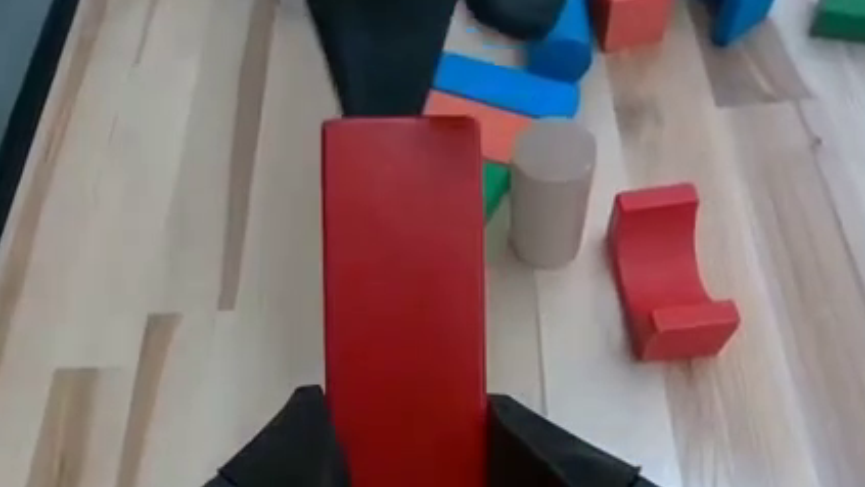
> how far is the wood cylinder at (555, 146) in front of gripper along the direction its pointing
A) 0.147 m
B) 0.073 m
A
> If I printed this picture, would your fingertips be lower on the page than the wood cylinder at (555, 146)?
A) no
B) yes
B
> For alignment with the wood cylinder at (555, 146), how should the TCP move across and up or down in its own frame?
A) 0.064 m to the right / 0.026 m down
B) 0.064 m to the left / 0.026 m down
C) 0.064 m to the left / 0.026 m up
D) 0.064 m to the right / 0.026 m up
D
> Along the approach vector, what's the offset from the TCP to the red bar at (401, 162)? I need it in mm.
6 mm
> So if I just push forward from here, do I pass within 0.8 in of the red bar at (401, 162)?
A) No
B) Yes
A
